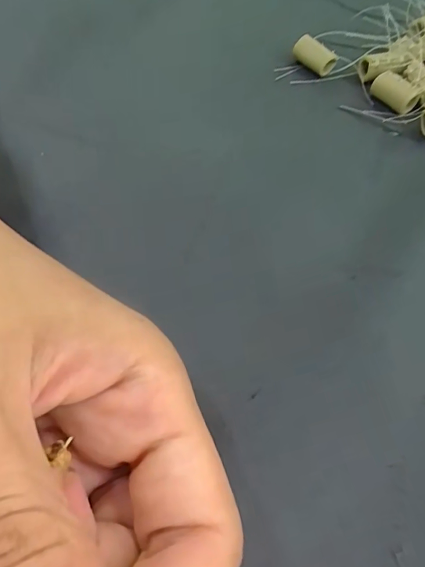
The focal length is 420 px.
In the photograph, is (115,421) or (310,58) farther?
(310,58)

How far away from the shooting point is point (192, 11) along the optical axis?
0.26m

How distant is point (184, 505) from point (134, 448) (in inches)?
0.57

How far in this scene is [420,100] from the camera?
0.20 m

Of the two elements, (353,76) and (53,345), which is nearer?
(53,345)

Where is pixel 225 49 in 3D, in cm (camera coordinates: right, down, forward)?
(1.0, -17.3, 31.3)

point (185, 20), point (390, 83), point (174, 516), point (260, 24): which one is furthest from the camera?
point (260, 24)

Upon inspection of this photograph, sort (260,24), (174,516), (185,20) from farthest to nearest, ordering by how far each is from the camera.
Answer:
(260,24)
(185,20)
(174,516)

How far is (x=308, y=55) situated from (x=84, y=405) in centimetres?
19.9

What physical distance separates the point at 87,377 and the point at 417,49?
0.22m

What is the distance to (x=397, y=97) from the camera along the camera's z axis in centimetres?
19.3

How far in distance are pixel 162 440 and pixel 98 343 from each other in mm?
23

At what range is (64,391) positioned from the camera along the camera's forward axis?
0.273ft

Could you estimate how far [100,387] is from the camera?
85 mm

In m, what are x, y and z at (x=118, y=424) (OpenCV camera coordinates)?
(-0.019, 0.028, 0.085)

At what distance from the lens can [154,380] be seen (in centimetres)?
8.7

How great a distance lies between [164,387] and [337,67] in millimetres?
196

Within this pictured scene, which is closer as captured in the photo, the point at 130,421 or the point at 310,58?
the point at 130,421

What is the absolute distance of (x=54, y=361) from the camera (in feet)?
0.27

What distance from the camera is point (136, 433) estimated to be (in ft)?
0.28

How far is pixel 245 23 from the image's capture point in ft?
1.11

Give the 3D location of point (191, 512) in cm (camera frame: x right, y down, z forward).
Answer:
(-0.4, 4.2, 7.7)
